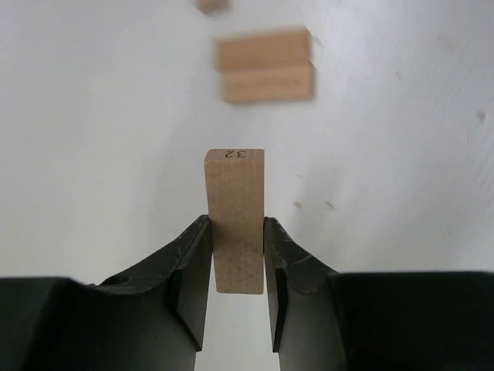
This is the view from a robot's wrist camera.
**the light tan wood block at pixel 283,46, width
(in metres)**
0.025 m

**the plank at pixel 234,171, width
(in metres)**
0.023 m

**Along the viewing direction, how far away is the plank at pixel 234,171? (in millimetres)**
124 mm

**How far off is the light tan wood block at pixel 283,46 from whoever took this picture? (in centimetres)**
23.0 cm

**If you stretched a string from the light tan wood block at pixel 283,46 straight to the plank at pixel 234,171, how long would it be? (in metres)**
0.151 m

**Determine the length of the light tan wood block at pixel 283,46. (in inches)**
3.0 in

